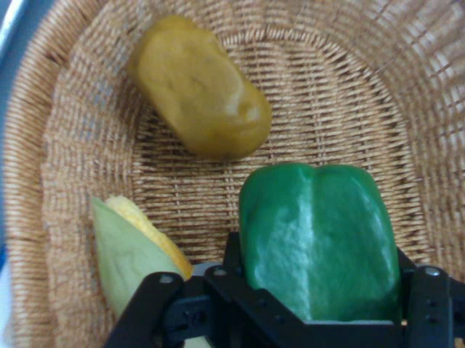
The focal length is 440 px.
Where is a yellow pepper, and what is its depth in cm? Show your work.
Location: (219, 114)
Endpoints: (149, 29), (251, 153)
Size in the image = √((251 − 149)² + (153 − 29)²) = 161 px
Physical size ≈ 8.8 cm
Distance from the camera = focal length × physical size / size in the image = 440 × 8.8 / 161 = 24.0 cm
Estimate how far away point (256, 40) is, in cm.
28.7
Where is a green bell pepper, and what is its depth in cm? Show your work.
Location: (318, 246)
Endpoints: (240, 242), (394, 242)
Size in the image = 394 − 240 = 154 px
Physical size ≈ 4.9 cm
Distance from the camera = focal length × physical size / size in the image = 440 × 4.9 / 154 = 14.0 cm
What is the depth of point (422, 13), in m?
0.243
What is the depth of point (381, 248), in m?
0.140
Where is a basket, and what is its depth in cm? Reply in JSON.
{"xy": [360, 77], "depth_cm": 28.0}
